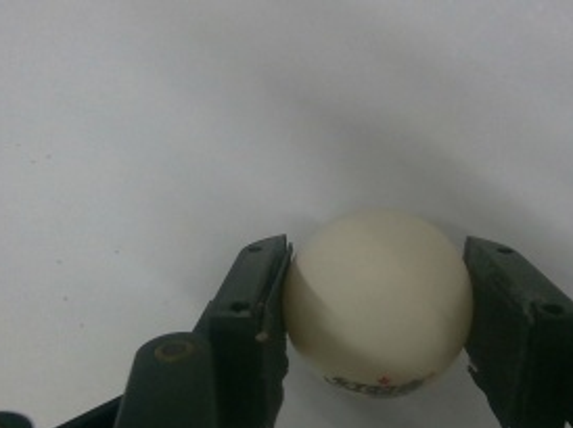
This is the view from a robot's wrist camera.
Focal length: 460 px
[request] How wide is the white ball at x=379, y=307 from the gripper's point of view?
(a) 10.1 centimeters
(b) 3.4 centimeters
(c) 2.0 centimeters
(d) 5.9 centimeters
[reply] b
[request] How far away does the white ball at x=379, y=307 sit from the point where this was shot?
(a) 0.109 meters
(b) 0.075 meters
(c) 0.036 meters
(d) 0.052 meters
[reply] b
